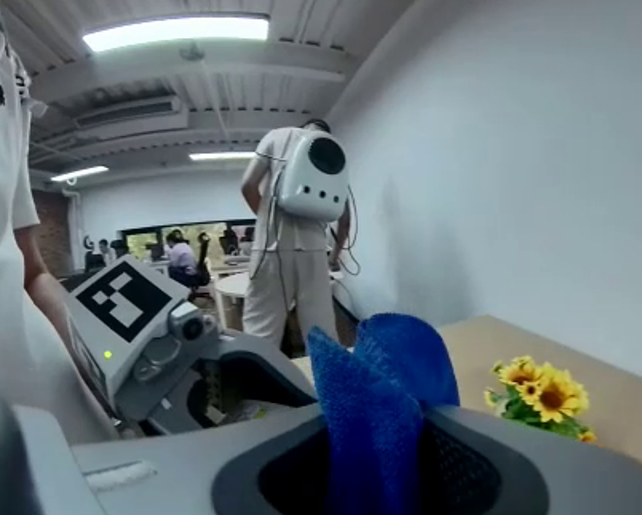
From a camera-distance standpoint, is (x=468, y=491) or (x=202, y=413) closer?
(x=468, y=491)

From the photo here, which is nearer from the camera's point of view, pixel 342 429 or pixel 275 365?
pixel 342 429

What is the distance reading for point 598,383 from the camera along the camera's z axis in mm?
280

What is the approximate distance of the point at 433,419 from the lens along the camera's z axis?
0.228 feet

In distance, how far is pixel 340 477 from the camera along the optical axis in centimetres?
6.9

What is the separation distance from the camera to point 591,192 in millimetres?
399

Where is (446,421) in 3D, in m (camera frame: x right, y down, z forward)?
(0.041, 0.058, 0.065)

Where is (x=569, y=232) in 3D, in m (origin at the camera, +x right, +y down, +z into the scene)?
(0.726, -0.099, 0.479)

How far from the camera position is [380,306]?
5.933ft

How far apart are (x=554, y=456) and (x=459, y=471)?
3.2cm

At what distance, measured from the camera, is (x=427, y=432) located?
70mm

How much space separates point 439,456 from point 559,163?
893mm

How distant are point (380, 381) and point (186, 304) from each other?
182 mm

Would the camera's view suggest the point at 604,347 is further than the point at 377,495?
Yes

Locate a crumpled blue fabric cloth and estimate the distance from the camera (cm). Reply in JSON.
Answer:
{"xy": [368, 427], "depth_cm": 7.0}

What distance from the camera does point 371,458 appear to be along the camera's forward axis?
0.220ft

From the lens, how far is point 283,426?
0.074 m
